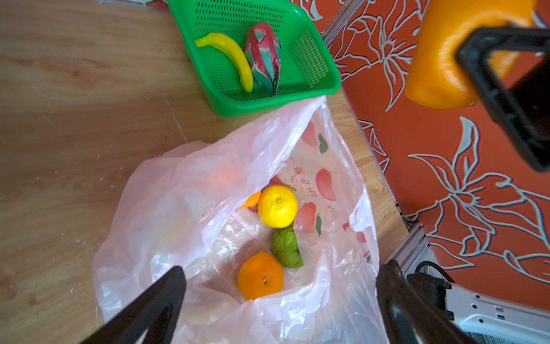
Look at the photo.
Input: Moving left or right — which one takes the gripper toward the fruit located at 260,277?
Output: Left.
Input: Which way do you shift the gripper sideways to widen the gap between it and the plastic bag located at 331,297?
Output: Left.
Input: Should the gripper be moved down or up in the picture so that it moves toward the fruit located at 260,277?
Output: Down.
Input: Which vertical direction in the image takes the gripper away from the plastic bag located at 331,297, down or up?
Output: Up.
